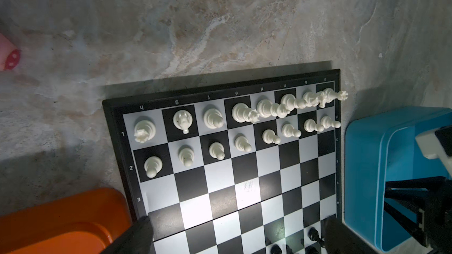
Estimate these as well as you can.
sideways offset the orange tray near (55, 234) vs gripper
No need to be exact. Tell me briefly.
5 inches to the left, more or less.
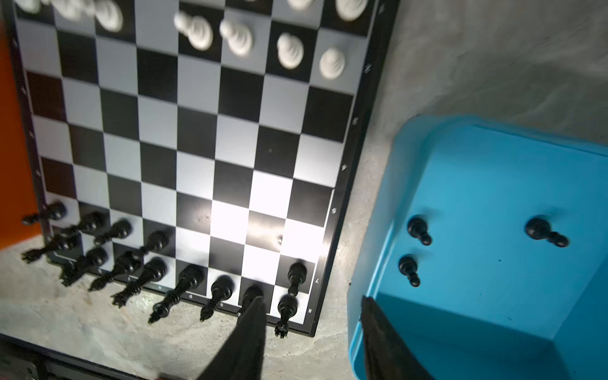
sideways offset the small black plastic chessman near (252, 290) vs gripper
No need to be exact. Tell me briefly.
2 inches to the left, more or less.
